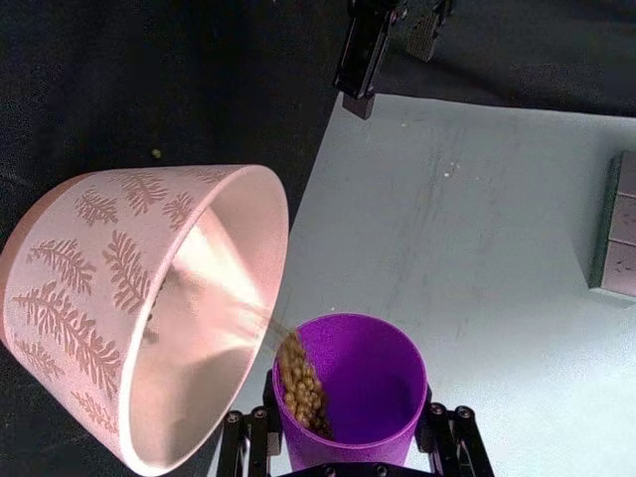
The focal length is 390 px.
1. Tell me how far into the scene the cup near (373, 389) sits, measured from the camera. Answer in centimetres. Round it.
16
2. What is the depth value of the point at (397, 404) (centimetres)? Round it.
16
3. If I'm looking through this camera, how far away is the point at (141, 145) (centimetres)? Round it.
21
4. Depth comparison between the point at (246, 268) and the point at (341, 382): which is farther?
point at (246, 268)
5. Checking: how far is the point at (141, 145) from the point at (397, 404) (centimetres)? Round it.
18
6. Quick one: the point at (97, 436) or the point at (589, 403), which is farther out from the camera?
point at (589, 403)
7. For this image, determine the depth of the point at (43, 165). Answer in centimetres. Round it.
16
